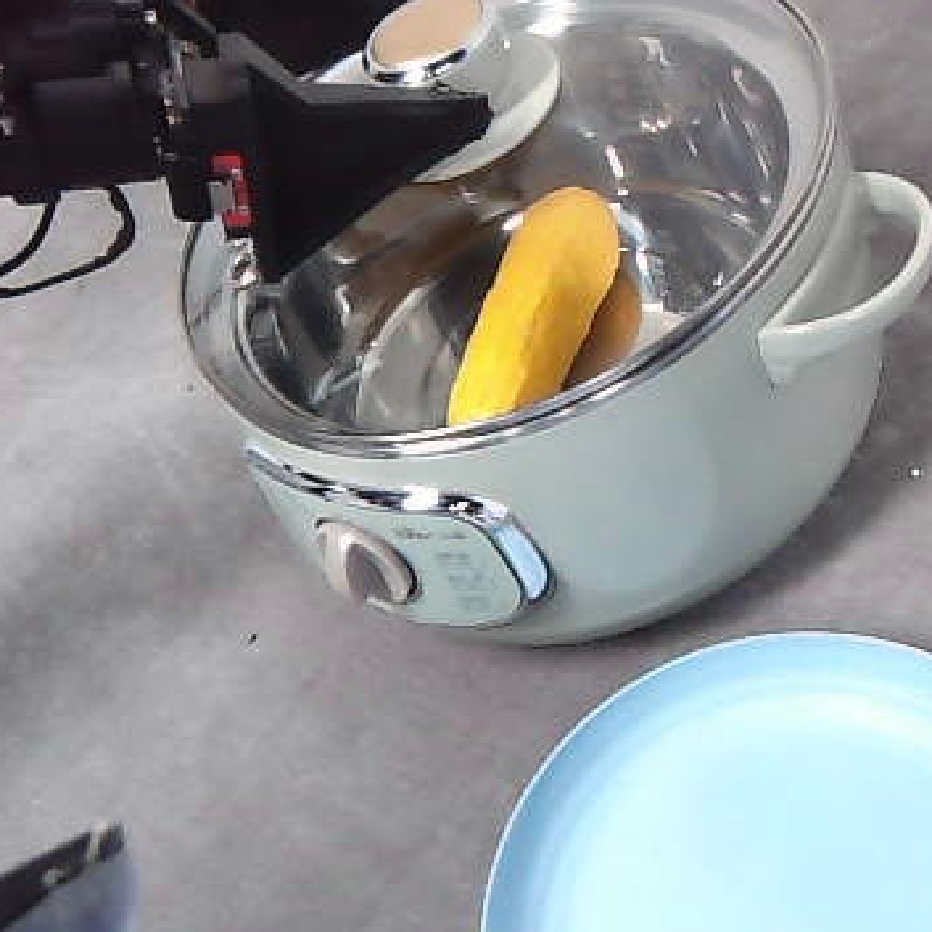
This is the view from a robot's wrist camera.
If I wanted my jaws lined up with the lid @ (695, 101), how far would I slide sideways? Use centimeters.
Right 5.5 cm
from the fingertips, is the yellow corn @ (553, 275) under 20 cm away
No
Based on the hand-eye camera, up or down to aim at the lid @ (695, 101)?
Up
